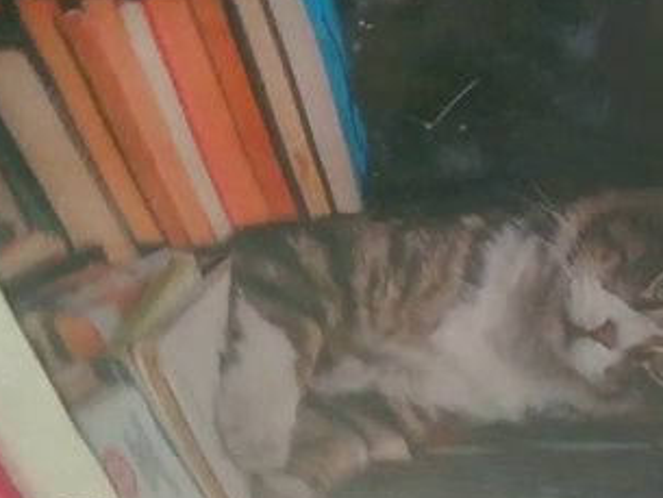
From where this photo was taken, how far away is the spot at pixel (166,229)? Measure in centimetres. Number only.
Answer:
32.0
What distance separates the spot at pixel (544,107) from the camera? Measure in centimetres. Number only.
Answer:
25.7
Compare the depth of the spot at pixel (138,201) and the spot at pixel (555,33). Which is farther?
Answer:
spot at pixel (138,201)
